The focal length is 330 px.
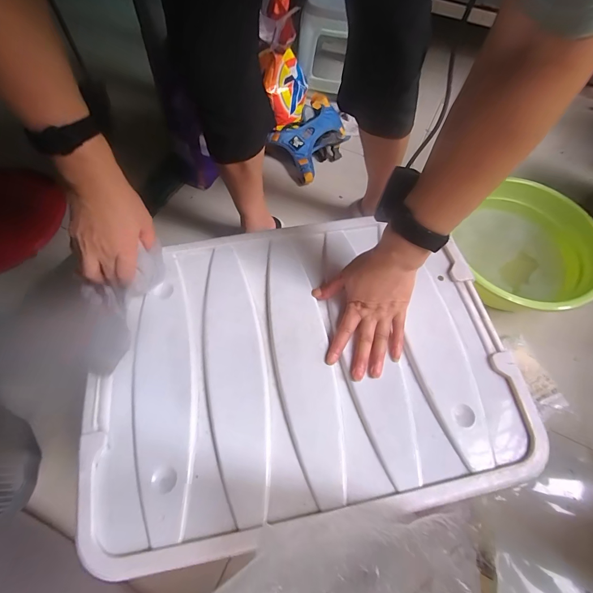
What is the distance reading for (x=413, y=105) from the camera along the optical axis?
620 mm

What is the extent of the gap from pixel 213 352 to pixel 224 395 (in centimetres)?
5.8

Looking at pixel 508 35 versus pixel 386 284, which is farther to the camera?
pixel 386 284

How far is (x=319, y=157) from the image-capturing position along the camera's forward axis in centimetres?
104.3

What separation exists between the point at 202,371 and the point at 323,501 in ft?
0.681

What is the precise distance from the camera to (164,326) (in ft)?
1.510

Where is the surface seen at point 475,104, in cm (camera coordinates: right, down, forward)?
(15.2, -16.4, 27.5)

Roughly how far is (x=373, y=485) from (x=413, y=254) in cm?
26.5

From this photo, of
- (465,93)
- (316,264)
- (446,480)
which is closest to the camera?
(465,93)

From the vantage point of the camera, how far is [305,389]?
42.8 cm

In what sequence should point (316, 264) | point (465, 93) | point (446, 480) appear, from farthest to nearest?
point (316, 264) → point (446, 480) → point (465, 93)

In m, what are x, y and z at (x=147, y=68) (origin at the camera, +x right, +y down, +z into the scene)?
(-0.314, -0.484, 0.687)

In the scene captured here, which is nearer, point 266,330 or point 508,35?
point 508,35

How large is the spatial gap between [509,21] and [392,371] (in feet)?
1.193

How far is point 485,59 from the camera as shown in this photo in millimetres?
258

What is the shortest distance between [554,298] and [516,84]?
0.721 meters

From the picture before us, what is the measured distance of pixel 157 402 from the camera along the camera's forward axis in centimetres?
42.2

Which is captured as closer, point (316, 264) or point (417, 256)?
point (417, 256)

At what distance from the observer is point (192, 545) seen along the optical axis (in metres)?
0.359

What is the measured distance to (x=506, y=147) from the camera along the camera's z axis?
0.274 meters

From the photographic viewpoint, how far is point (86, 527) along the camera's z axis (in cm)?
36.1

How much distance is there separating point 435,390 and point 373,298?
0.464 ft

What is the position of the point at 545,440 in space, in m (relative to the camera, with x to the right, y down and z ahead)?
(0.288, 0.166, 0.392)
